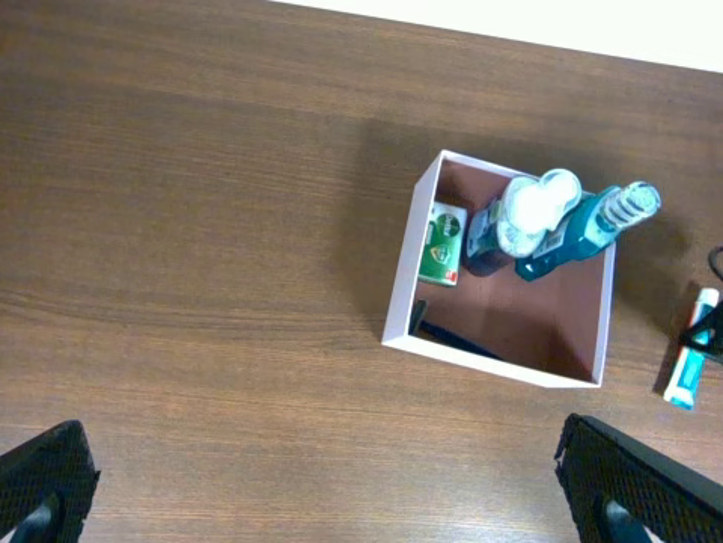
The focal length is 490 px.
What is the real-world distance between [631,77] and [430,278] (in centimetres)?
42.1

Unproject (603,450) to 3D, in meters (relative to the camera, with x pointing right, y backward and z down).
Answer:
(0.041, -0.084, 0.030)

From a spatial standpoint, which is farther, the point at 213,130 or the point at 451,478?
the point at 213,130

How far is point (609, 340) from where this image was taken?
57.6cm

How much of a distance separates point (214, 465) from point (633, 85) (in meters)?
0.700

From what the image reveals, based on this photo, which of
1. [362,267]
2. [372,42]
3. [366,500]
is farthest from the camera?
[372,42]

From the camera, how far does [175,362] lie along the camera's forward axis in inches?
19.08

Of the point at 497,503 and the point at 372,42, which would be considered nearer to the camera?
the point at 497,503

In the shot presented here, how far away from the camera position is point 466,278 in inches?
22.12

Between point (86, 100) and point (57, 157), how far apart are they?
7.5 cm

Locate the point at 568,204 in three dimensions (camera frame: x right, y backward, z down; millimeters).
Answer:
(176, -427, -57)

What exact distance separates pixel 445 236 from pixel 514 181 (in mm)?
101

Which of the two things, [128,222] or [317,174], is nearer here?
[128,222]

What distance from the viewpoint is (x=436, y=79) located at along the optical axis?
2.029ft

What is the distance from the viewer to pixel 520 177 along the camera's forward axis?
0.461 m

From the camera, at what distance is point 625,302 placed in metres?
0.591

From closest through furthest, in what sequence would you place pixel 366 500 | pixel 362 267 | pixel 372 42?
pixel 366 500 < pixel 362 267 < pixel 372 42

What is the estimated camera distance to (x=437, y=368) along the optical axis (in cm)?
53.2

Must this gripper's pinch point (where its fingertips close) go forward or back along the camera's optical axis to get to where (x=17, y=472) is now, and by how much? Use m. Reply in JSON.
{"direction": "back", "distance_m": 0.025}

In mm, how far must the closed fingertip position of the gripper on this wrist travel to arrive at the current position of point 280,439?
420

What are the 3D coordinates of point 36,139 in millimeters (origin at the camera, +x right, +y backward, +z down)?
(-355, -512, -144)

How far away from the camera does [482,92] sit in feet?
2.052

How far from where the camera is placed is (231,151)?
21.58 inches

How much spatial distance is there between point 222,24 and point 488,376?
20.37 inches

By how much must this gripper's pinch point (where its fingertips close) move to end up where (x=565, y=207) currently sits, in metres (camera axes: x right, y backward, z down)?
(0.182, -0.337, -0.089)

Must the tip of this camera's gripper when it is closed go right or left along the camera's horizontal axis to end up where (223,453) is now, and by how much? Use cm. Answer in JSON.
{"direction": "left", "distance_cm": 13.0}

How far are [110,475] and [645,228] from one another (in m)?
0.661
